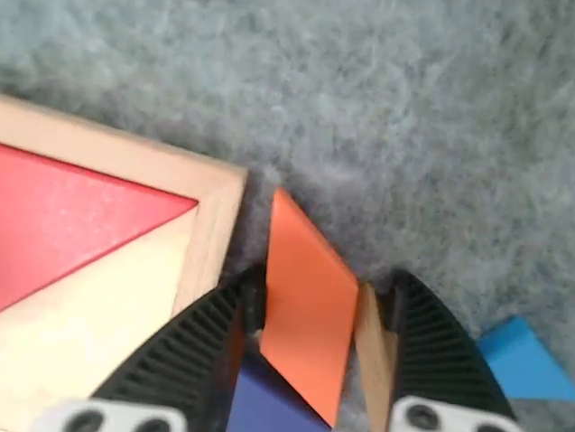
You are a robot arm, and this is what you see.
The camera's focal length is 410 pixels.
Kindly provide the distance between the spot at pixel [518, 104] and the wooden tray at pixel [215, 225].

3.4 inches

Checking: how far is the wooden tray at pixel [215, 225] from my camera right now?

4.2 inches

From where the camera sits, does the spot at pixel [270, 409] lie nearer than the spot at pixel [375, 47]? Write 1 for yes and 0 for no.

0

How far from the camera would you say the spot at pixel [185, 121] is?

4.3 inches

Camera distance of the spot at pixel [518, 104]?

4.2 inches

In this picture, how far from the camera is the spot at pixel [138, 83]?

4.2 inches

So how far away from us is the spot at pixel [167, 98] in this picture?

4.2 inches

